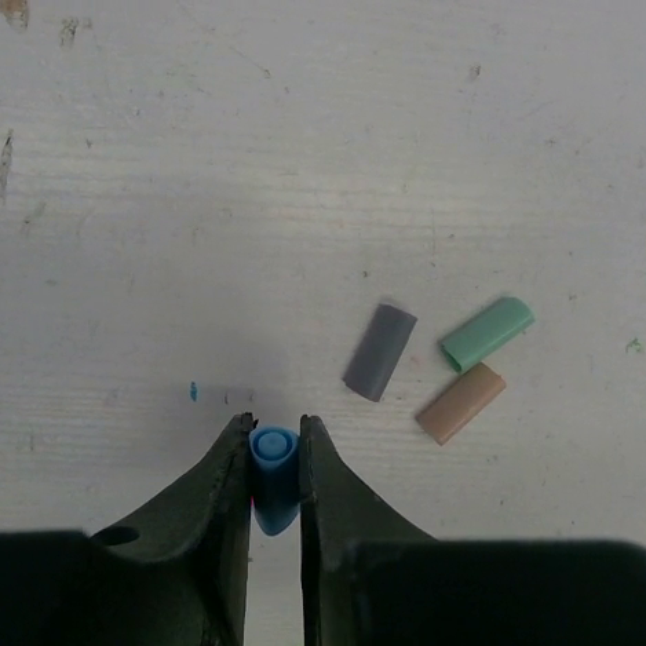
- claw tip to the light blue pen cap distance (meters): 0.030
